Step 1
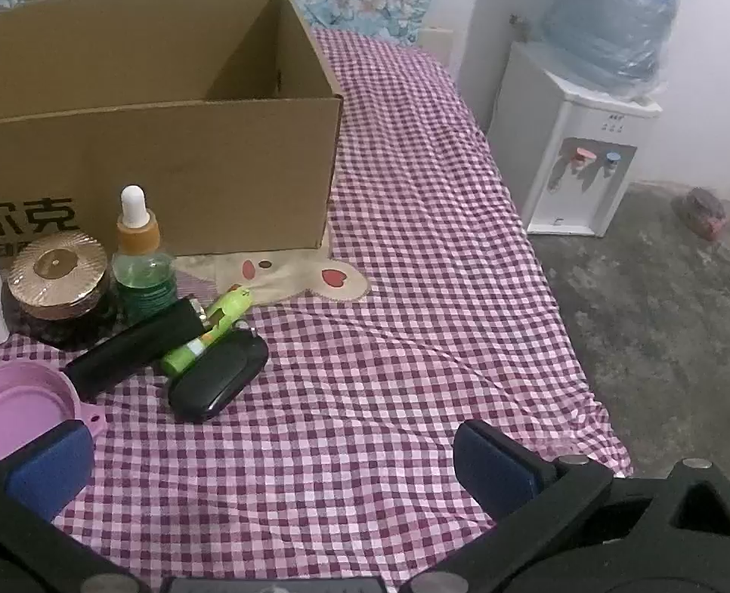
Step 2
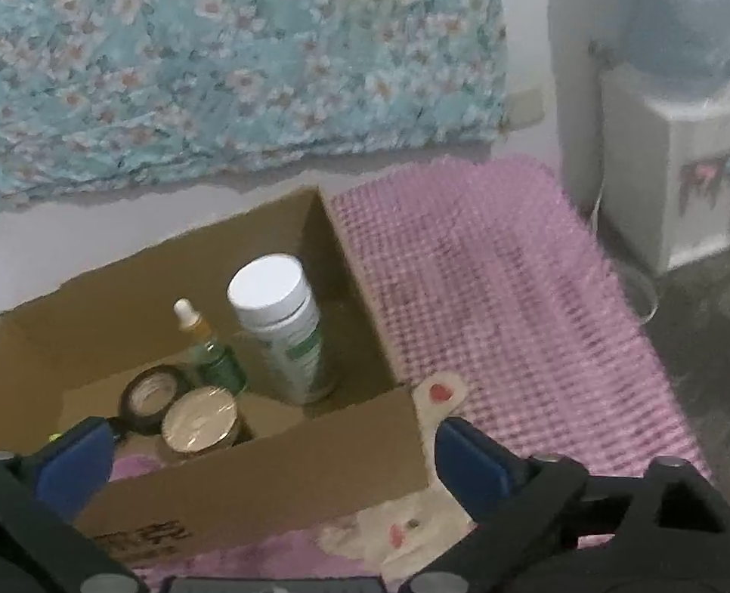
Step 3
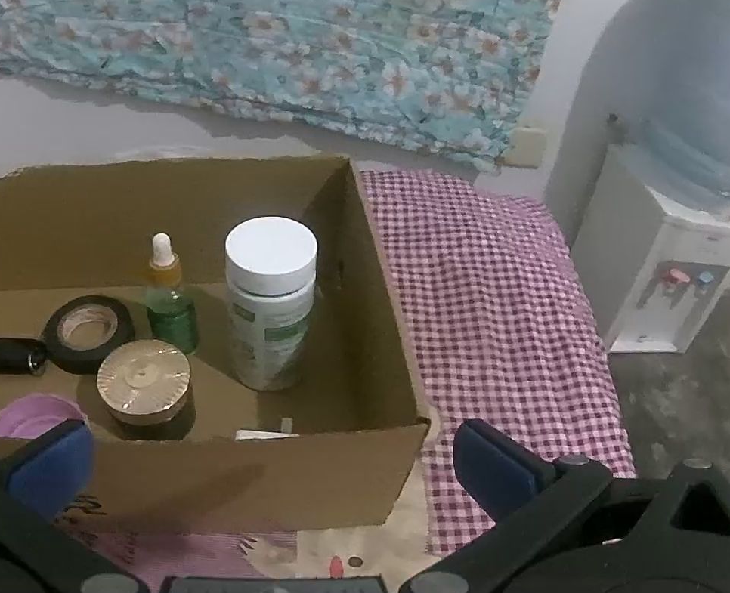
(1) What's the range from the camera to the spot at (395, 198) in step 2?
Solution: approximately 0.561 m
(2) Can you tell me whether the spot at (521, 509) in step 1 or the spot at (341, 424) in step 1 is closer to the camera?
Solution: the spot at (521, 509) in step 1
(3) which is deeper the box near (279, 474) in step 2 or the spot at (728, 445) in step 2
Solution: the spot at (728, 445) in step 2
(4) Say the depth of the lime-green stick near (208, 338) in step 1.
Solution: approximately 0.286 m
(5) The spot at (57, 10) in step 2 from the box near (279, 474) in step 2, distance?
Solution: approximately 0.874 m
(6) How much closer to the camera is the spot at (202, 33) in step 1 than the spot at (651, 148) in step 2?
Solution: 0.466 m
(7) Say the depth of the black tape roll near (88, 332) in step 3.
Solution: approximately 0.364 m
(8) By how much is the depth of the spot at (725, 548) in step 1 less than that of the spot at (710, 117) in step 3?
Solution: 0.692 m
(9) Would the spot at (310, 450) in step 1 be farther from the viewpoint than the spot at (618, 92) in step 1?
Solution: no
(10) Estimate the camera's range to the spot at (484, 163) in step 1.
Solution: approximately 0.457 m
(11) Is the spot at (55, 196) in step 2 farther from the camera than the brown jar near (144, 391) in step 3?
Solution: yes
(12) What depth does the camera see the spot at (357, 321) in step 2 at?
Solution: approximately 0.458 m
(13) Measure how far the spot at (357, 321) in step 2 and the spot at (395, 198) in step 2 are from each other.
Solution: approximately 0.161 m
